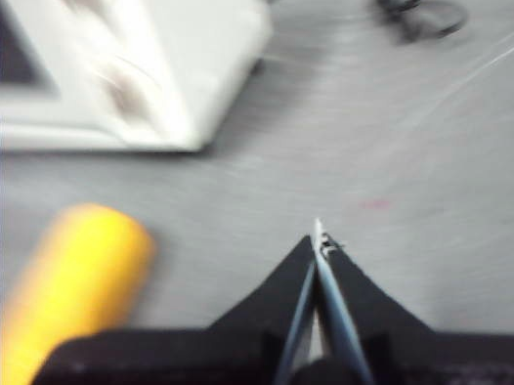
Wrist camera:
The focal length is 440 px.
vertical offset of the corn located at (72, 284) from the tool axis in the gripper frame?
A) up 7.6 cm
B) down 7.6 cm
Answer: B
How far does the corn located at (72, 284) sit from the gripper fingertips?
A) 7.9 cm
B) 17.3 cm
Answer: B
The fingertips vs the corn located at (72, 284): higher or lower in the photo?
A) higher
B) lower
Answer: A
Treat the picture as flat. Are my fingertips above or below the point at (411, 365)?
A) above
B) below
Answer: A
